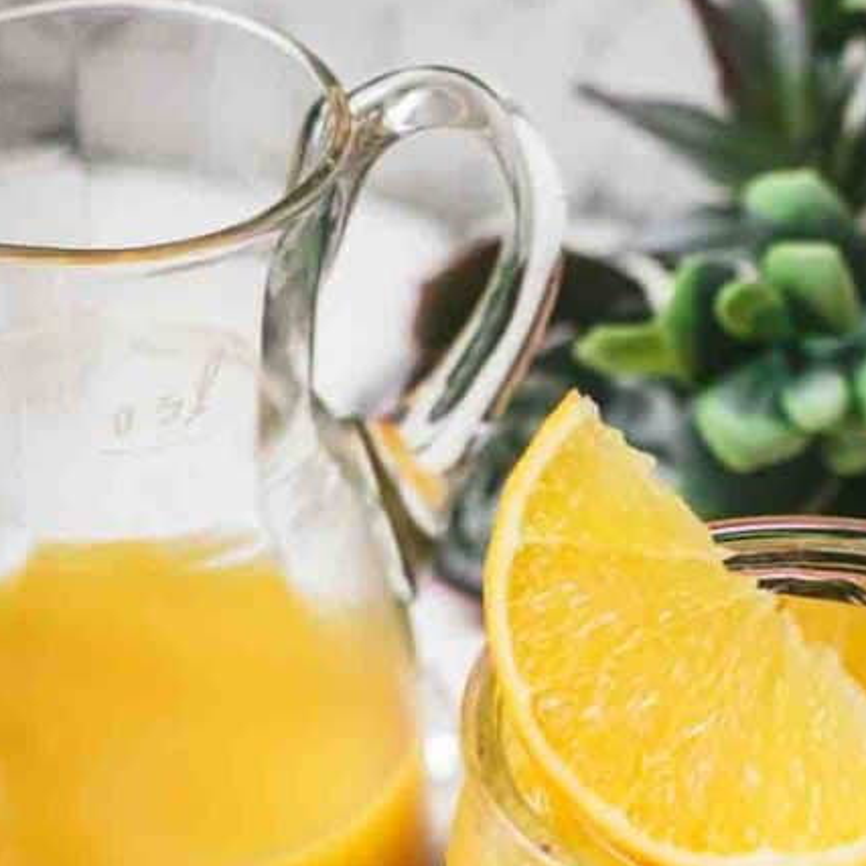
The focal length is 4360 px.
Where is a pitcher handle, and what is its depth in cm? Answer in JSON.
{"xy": [501, 301], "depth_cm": 65.7}
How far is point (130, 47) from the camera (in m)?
0.644
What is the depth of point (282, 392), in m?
0.637
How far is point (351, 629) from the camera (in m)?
0.651
